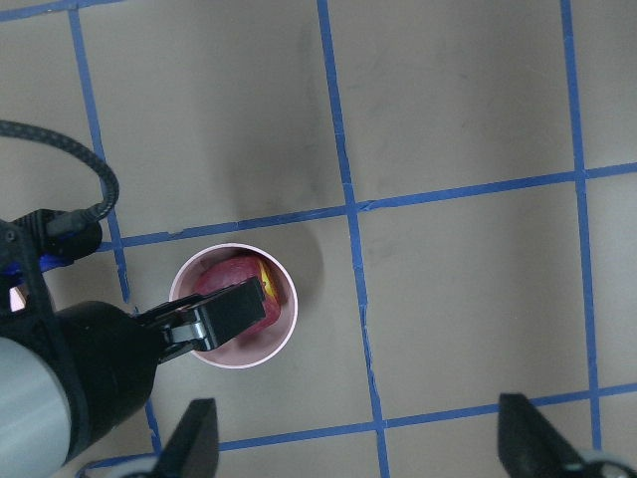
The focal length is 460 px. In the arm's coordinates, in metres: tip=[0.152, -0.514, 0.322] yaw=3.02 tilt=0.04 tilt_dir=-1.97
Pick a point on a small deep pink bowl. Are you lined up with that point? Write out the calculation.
Small deep pink bowl: pixel (244, 353)
Spot straight below the gripper: (331, 277)
Offset right in the image ≈ -0.087 m
Offset up in the image ≈ -0.066 m
Image right, in the arm's axes = (cos(yaw), sin(yaw)) = (cos(3.02), sin(3.02)) = (-0.993, 0.121)
Image up, in the arm's axes = (-sin(yaw), cos(yaw)) = (-0.121, -0.993)
Move = offset right * image right + offset up * image up = -0.087 * (-0.993, 0.121) + (-0.066) * (-0.121, -0.993) = (0.094, 0.055) m
Target = tip + move = (0.152, -0.514) + (0.094, 0.055) = (0.246, -0.459) m
Distance to move = sqrt(0.094^2 + 0.055^2) = 0.109 m
Lined up (within 0.02 m)? 0.109 >= 0.02, so no
